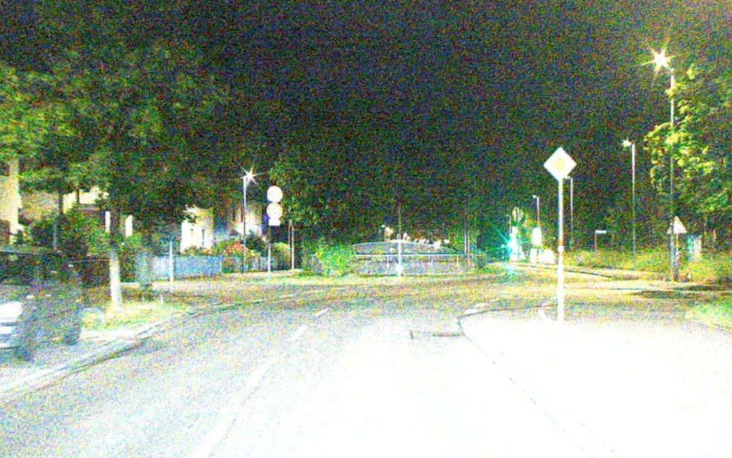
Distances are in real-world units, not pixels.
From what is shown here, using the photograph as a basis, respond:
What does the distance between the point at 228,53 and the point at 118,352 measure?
16.6 m

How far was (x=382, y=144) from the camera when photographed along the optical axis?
5210cm

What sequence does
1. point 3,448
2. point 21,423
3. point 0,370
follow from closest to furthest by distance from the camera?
point 3,448 → point 21,423 → point 0,370

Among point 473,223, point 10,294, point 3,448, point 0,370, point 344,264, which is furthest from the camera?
point 473,223

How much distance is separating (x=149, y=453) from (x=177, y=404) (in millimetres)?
2590

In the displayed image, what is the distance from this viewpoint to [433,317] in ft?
76.6

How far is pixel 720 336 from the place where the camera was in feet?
55.8

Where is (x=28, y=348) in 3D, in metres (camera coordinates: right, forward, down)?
(-4.52, 16.31, 1.52)

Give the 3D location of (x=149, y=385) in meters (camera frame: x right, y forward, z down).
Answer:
(-2.30, 12.92, 1.59)

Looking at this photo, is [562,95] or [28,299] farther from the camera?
[562,95]

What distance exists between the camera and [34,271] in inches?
708

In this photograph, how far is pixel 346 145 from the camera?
51.4 metres

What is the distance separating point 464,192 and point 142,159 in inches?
1913

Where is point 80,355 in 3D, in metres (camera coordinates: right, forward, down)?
(-4.03, 17.16, 1.69)

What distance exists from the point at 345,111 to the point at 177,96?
2912 centimetres

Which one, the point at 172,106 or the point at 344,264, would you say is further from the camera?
the point at 344,264

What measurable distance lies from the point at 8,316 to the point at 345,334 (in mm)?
5488

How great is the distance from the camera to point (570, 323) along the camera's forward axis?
20299 mm

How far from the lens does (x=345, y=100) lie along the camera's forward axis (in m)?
52.4

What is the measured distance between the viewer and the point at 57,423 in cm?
1034

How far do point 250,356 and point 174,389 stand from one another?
3.60m

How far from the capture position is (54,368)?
15.4 meters

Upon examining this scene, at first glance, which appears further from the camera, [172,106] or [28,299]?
[172,106]
